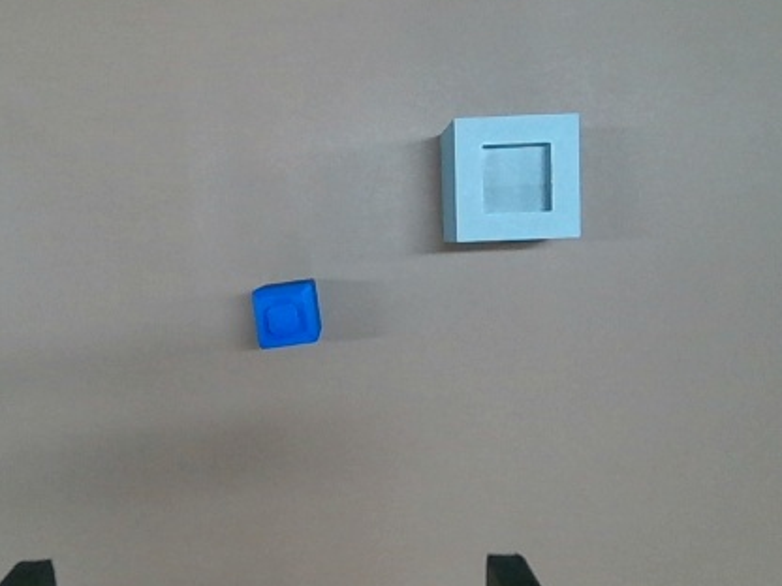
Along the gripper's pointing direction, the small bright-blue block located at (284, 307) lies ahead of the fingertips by thirty-nine centimetres.
